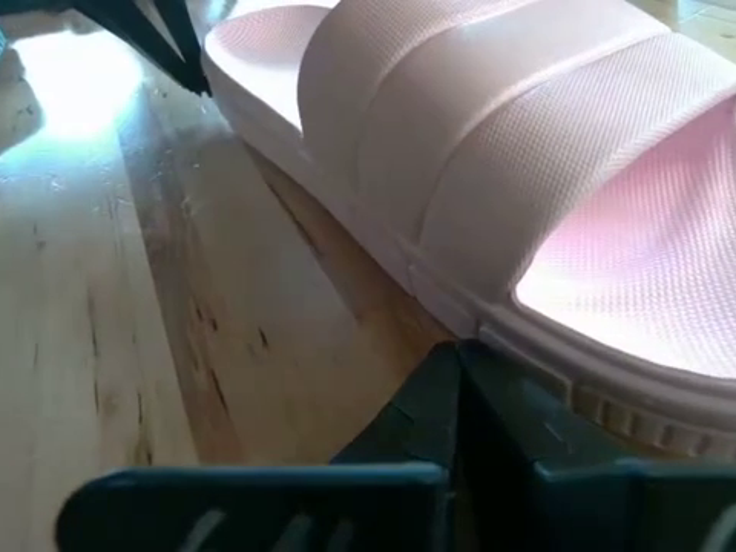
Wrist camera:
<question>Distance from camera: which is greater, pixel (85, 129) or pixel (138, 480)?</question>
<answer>pixel (85, 129)</answer>
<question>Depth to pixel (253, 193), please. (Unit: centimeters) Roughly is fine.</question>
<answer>17 cm</answer>
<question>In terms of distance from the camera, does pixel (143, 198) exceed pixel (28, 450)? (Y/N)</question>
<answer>Y</answer>
